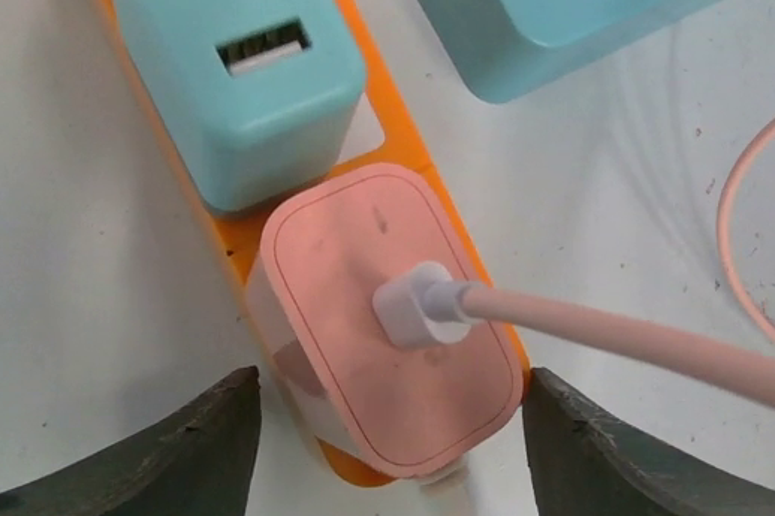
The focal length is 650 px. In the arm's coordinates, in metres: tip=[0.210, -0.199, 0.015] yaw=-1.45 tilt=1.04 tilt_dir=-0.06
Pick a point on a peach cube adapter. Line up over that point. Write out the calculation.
Peach cube adapter: pixel (403, 406)
Where the gripper would land: (389, 391)
Error right in the picture ~ -0.015 m, ignoring height (the point only appears right of the landing spot because of the viewpoint)
Error up in the picture ~ -0.003 m
Picture right, in the arm's axes = (cos(yaw), sin(yaw)) = (cos(-1.45), sin(-1.45)) = (0.121, -0.993)
Picture up, in the arm's axes = (-sin(yaw), cos(yaw)) = (0.993, 0.121)
Move = error right * picture right + error up * picture up = -0.015 * (0.121, -0.993) + (-0.003) * (0.993, 0.121) = (-0.005, 0.015) m
New position = tip + move = (0.210, -0.199) + (-0.005, 0.015) = (0.205, -0.184) m
Length of the move = sqrt((-0.005)**2 + 0.015**2) = 0.016 m
Lined up before moving (within 0.02 m)? 0.016 < 0.02, so yes
